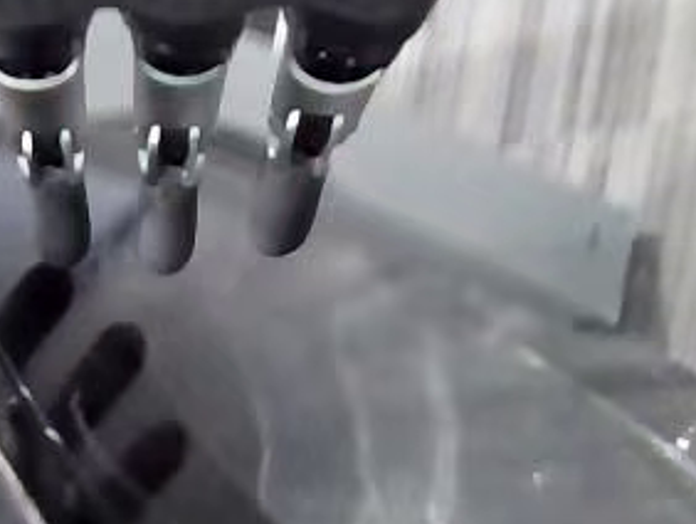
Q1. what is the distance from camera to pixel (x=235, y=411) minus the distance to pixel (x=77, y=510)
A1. 0.039 m

